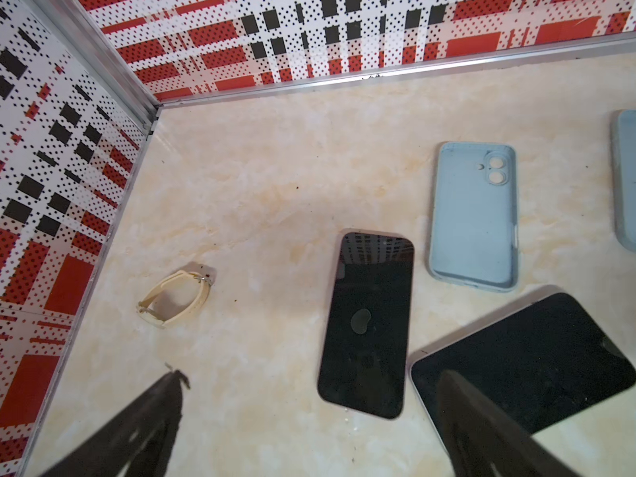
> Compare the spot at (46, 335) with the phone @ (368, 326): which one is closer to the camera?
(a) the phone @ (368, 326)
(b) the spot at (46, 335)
(a)
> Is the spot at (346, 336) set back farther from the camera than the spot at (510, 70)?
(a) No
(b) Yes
(a)
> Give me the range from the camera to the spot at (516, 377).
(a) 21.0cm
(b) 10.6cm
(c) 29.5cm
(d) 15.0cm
(a)
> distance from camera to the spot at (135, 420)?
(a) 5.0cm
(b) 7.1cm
(b)
